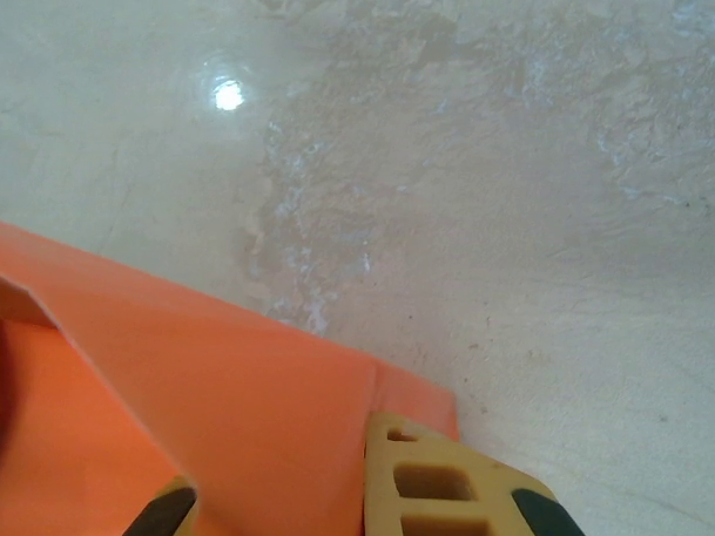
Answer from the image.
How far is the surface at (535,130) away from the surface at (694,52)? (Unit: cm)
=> roughly 8 centimeters
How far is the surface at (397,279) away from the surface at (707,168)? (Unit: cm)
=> roughly 16 centimeters
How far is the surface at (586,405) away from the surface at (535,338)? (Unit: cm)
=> roughly 4 centimeters
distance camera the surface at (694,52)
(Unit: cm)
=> roughly 23 centimeters
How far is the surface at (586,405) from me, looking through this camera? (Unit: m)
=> roughly 0.21 meters
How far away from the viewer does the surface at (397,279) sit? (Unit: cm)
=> roughly 25 centimeters
